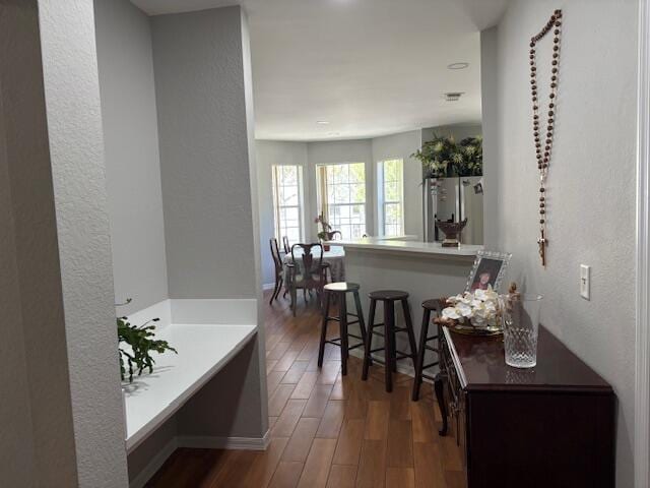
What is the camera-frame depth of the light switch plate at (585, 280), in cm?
164.7
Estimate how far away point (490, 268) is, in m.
2.600
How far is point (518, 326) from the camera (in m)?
1.732
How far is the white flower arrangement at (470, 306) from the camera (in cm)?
212.1
